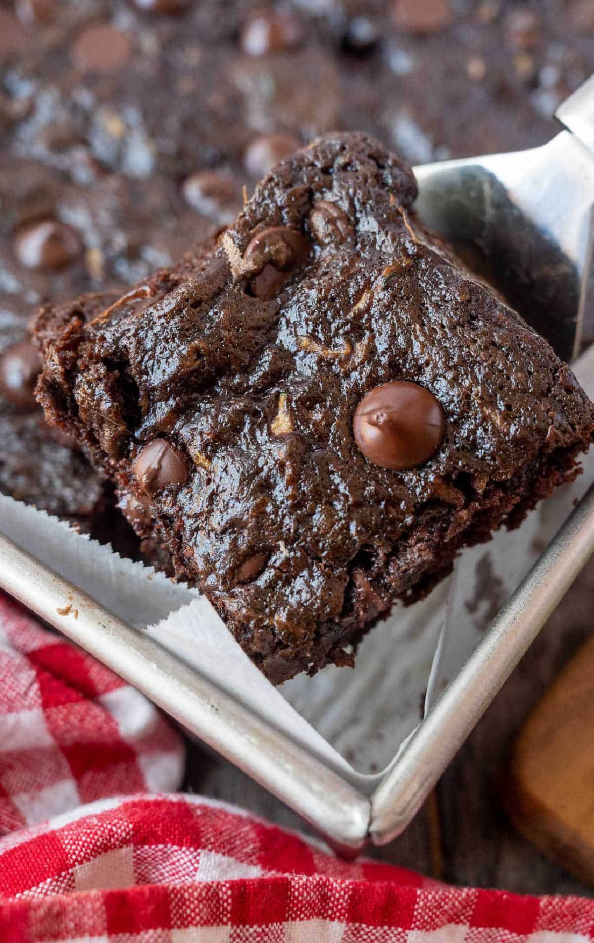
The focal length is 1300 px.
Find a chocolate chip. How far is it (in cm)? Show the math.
Pixel: (399, 425)
Endpoints: (354, 433), (443, 417)
Size in pixels = sqrt((443 - 354)^2 + (433 - 417)^2) = 90 px
True size ≈ 1.1 cm
Distance = focal length * true size / size in pixels = 1300 * 1.1 / 90 = 15.9 cm
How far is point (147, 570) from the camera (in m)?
0.18
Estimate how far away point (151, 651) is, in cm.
16.6
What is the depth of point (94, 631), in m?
0.17
